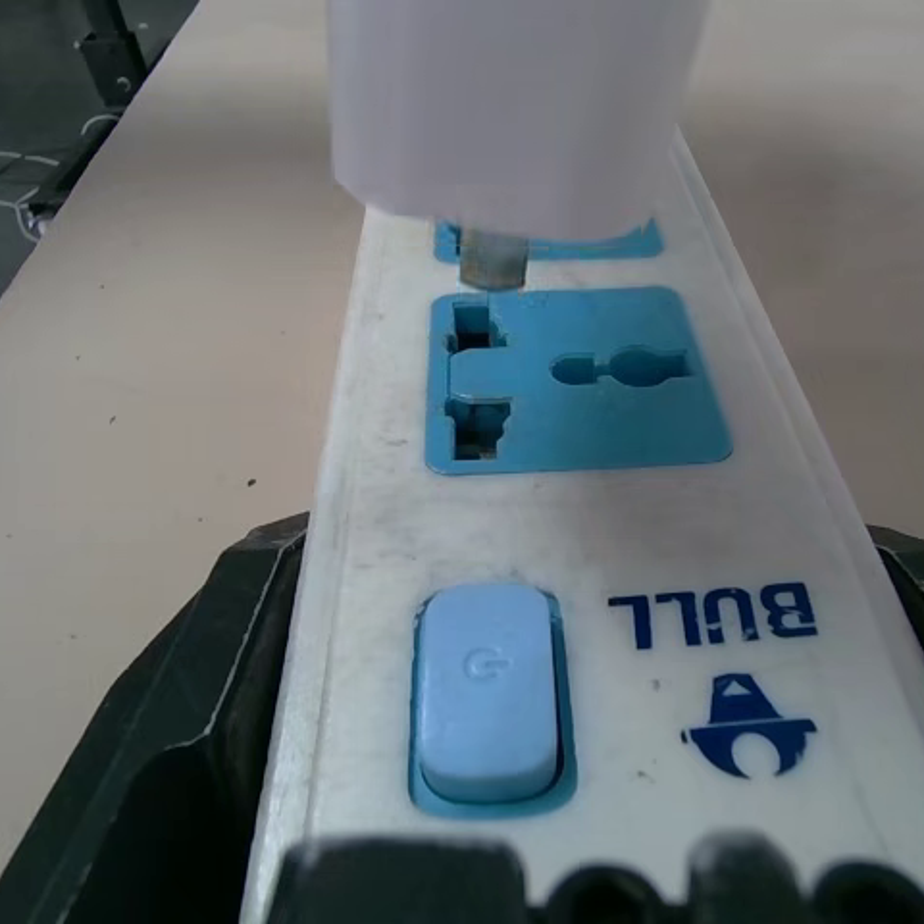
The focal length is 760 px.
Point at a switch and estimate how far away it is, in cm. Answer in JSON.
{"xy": [489, 695], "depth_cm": 6.3}
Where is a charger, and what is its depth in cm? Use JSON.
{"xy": [509, 99], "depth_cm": 5.7}
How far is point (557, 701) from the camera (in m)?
0.065
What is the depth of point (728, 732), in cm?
6.3
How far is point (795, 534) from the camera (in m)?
0.074
